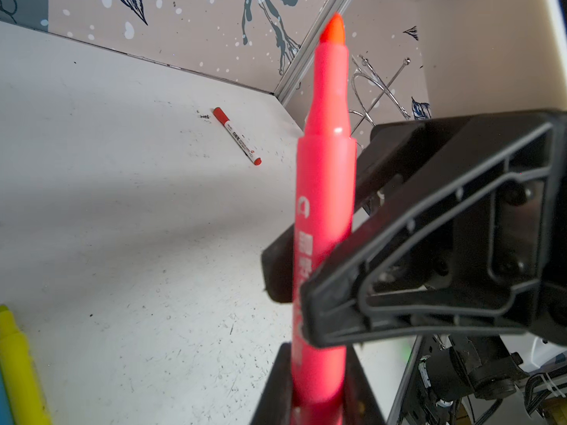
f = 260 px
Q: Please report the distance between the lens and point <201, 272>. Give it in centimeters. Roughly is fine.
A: 33 cm
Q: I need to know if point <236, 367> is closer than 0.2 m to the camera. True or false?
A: false
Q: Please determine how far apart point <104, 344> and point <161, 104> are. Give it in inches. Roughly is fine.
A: 15 in
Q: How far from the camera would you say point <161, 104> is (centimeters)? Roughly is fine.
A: 49 cm
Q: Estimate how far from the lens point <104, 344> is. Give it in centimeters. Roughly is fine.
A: 25 cm
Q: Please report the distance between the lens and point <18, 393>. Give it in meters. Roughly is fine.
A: 0.20 m
